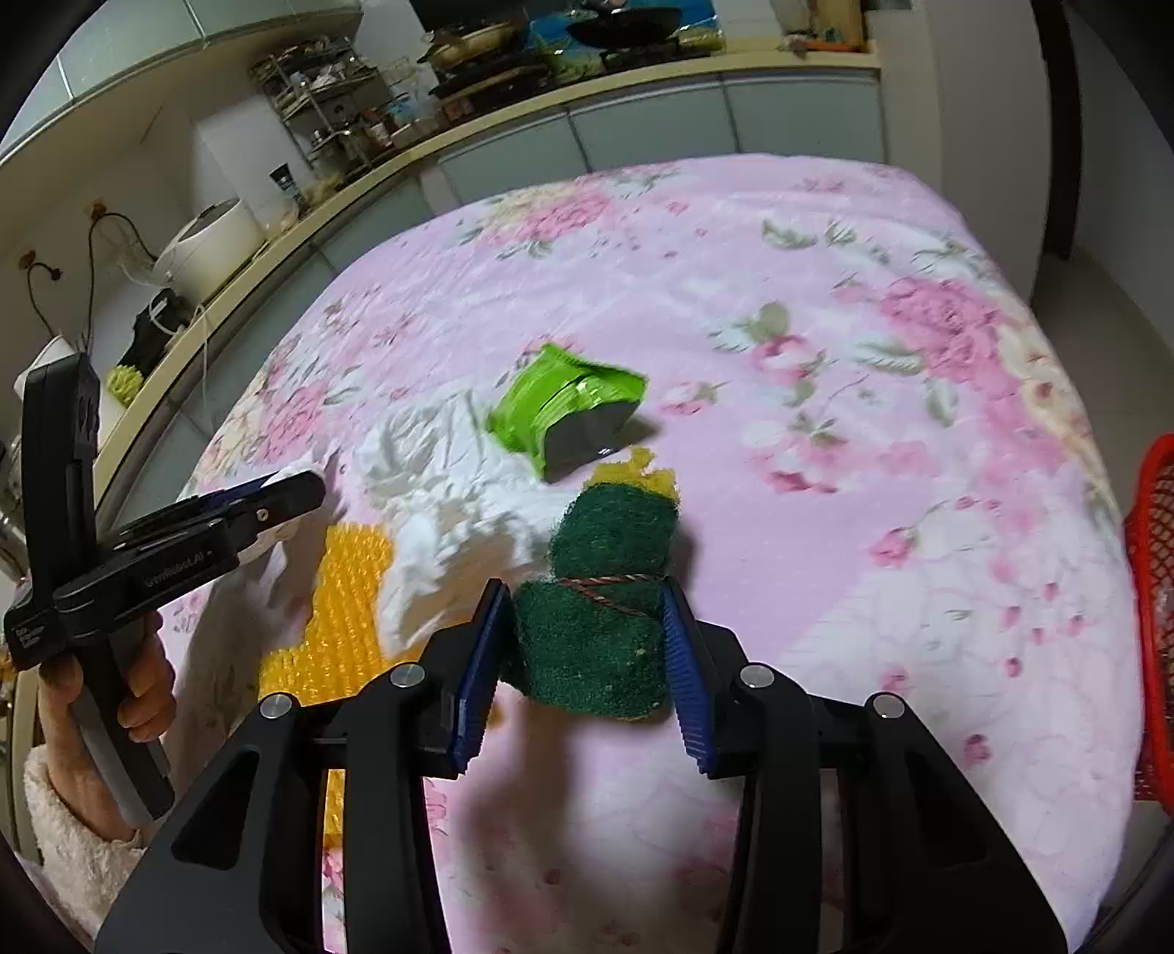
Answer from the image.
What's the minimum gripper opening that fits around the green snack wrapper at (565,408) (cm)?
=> 4.8 centimetres
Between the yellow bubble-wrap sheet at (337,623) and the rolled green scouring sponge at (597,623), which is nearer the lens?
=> The rolled green scouring sponge
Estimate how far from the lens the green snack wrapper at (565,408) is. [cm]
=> 15.4 centimetres
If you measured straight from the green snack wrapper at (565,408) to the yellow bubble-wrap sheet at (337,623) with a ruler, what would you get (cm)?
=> 10.9 centimetres
